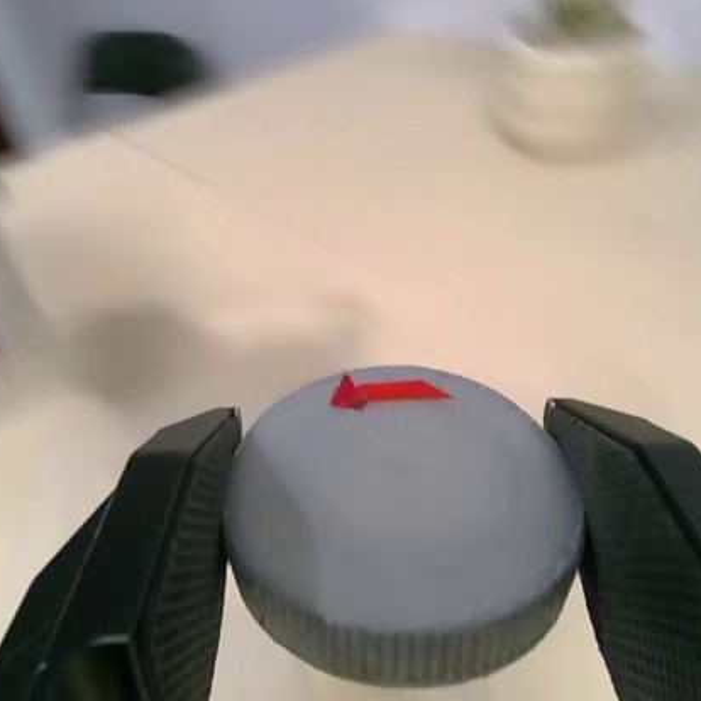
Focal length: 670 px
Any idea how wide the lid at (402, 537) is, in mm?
44 mm
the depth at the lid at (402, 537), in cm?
7.8 cm
